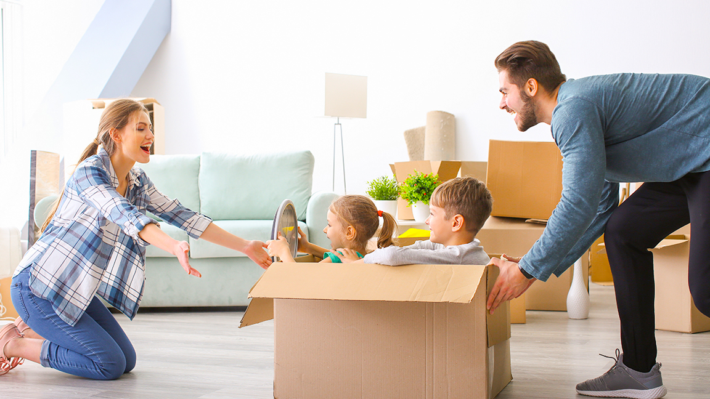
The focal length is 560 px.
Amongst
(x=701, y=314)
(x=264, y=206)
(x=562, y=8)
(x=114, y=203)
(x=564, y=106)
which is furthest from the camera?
(x=562, y=8)

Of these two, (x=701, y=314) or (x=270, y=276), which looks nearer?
(x=270, y=276)

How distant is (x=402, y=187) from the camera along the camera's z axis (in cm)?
301

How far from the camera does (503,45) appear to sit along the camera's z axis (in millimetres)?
4348

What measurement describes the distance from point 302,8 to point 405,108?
51.6 inches

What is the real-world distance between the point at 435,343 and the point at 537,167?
5.03 ft

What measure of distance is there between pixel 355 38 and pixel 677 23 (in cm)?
241

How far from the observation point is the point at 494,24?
4359 millimetres

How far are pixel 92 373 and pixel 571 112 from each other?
1.45m

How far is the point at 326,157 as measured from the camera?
4809 mm

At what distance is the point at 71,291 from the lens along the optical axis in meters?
1.57

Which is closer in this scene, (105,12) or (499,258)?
(499,258)

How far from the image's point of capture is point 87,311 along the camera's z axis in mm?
1717

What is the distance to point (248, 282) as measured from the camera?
2662 mm

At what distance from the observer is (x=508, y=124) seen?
4293 millimetres

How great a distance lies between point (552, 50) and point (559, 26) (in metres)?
0.19

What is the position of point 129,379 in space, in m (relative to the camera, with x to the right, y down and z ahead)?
(-0.65, 0.52, 1.61)

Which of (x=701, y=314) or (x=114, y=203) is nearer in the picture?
(x=114, y=203)

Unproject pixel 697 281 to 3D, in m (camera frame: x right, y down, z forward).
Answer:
(0.76, 0.18, 1.22)

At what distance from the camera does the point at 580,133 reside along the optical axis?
1.16 m

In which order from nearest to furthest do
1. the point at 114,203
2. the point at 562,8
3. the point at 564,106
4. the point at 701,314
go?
the point at 564,106
the point at 114,203
the point at 701,314
the point at 562,8

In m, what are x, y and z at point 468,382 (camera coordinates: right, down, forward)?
(0.25, 0.40, 1.21)

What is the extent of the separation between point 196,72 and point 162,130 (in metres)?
1.38
